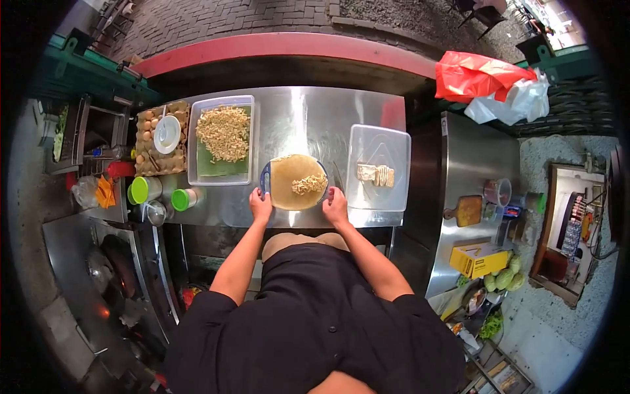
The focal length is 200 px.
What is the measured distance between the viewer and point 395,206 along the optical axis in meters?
0.835

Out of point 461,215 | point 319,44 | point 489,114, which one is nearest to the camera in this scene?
point 489,114

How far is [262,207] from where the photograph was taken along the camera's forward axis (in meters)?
0.678

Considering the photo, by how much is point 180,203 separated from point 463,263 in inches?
51.04

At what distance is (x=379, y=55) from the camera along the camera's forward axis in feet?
2.422

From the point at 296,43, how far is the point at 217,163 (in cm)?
64.4

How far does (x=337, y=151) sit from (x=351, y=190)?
0.568 feet

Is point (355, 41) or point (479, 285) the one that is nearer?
point (355, 41)

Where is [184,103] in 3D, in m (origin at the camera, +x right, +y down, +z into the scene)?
(-0.552, -0.386, 0.639)

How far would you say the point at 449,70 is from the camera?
476mm

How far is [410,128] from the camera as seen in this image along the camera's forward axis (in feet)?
3.744

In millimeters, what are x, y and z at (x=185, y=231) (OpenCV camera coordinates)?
(-1217, 328, 1558)

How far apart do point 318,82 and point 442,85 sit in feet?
2.046

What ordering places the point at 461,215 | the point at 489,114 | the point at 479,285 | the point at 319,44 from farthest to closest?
the point at 479,285, the point at 461,215, the point at 319,44, the point at 489,114

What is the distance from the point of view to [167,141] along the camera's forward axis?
24.72 inches

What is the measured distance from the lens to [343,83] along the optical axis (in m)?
0.945

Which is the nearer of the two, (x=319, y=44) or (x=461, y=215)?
(x=319, y=44)

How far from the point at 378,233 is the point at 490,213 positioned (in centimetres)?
98.5

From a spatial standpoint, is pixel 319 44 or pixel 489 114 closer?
pixel 489 114

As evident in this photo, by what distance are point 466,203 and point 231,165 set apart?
1.108 m

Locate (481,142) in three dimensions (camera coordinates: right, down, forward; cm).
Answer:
(102.0, -33.2, 90.9)

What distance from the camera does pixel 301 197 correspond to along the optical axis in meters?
0.799

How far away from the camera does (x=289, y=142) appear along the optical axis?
775 mm
